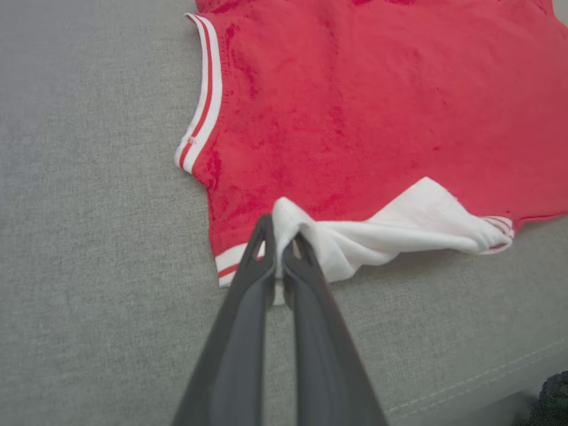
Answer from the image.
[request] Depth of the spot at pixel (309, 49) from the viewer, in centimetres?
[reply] 22.5 cm
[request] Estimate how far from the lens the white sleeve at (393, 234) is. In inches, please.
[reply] 5.9 in
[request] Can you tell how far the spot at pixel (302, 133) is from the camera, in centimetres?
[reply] 19.1 cm
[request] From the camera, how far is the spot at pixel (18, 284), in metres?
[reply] 0.138 m
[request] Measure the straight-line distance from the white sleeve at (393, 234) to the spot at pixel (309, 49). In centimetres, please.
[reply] 16.4 cm
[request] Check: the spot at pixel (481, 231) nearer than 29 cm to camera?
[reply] Yes
